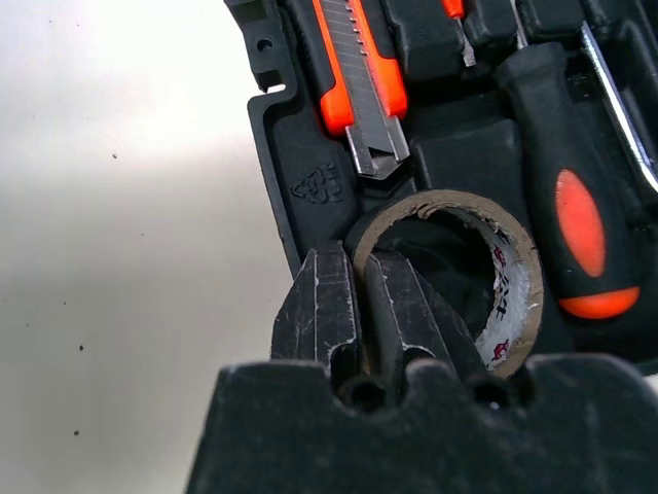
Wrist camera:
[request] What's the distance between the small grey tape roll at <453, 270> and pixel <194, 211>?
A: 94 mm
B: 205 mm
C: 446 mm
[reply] A: 94 mm
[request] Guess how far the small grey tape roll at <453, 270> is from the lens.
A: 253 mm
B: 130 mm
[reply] B: 130 mm
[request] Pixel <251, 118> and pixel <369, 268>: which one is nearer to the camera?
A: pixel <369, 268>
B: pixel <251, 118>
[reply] A: pixel <369, 268>
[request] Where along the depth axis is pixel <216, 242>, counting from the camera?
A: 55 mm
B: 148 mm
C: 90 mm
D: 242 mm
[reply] B: 148 mm
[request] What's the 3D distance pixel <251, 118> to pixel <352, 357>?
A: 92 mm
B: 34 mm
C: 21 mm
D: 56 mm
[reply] A: 92 mm
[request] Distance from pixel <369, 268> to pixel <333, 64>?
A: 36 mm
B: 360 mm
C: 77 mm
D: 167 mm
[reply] C: 77 mm
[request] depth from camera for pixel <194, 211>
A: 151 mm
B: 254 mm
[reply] A: 151 mm
